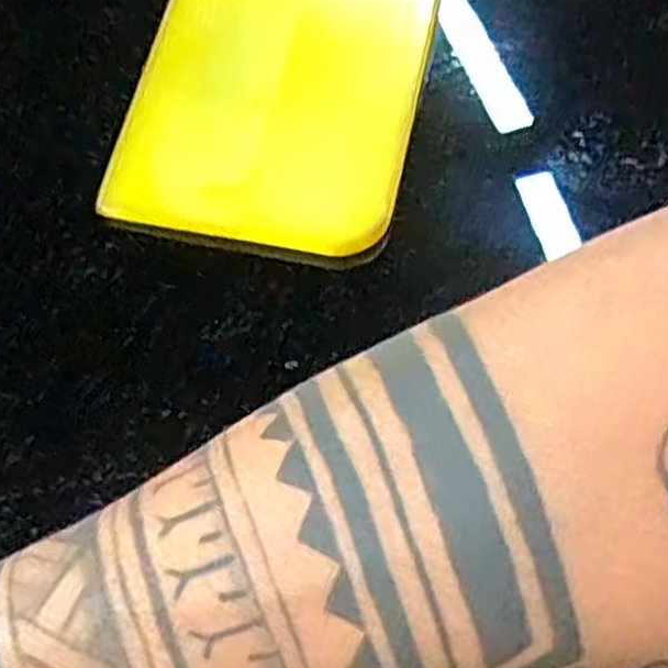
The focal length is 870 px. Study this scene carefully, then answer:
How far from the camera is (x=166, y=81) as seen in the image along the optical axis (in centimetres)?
23.4

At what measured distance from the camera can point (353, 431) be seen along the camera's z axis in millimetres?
150

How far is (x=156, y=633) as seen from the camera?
0.466ft

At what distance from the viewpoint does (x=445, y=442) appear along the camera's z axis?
0.474 ft

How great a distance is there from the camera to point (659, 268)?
0.484 ft

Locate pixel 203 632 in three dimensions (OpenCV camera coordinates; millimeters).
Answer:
(-21, 49, 142)

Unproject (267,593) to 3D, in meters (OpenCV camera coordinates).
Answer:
(-0.011, 0.042, 0.142)

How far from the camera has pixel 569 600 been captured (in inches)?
5.47

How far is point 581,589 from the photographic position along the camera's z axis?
0.455 ft

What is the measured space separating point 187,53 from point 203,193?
46mm

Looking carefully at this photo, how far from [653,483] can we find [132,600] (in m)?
0.085

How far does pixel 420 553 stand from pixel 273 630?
2.7 cm

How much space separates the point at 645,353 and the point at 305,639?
0.235 feet

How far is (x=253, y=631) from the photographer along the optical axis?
14.2cm

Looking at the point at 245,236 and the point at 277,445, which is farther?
the point at 245,236

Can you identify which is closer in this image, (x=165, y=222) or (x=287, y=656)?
(x=287, y=656)

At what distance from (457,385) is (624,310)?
0.098ft

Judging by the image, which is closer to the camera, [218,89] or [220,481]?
[220,481]

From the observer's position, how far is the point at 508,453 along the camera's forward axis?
0.459 ft

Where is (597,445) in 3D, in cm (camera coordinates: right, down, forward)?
(4.1, 1.7, 13.7)

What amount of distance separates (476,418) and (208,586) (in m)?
0.052
